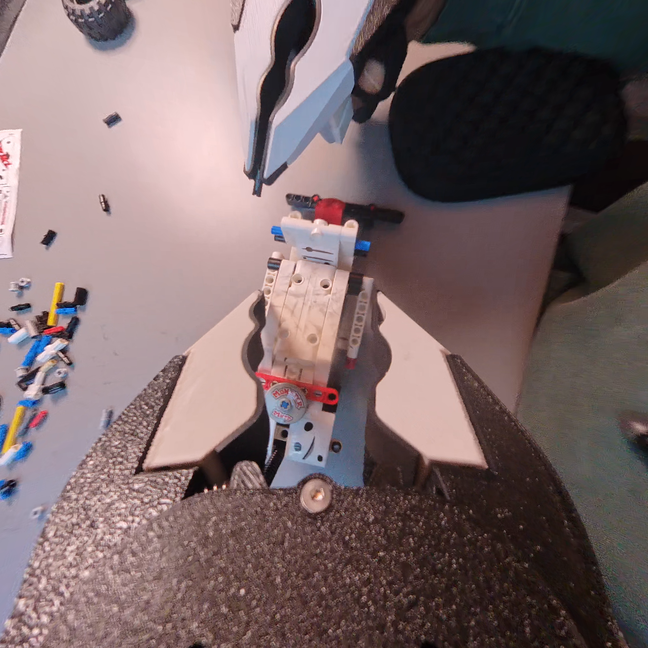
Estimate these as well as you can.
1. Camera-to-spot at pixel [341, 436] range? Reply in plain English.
222 millimeters, roughly.
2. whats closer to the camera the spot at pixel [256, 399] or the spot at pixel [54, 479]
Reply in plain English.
The spot at pixel [256, 399] is closest.
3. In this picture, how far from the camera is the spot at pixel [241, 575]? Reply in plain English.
I'd say 42 millimeters.
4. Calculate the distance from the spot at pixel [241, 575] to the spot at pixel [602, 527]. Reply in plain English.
That's roughly 191 millimeters.
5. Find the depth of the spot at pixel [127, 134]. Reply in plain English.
Looks like 267 millimeters.
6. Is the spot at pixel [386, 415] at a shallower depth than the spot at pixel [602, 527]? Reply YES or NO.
YES
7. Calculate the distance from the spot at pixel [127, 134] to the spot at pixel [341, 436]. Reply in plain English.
351 millimeters or so.
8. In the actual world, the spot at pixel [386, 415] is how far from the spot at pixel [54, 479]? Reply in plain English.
My estimate is 311 millimeters.
